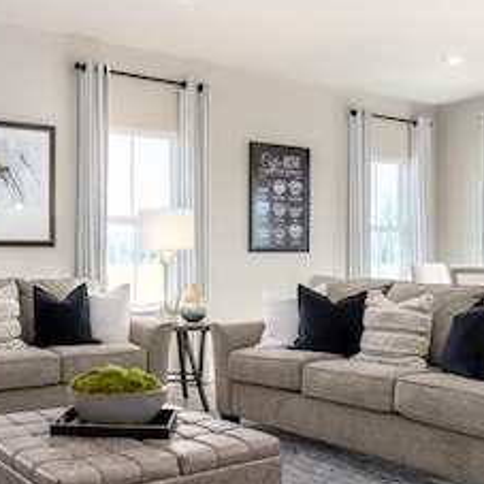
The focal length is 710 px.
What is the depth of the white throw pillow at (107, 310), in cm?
459.0
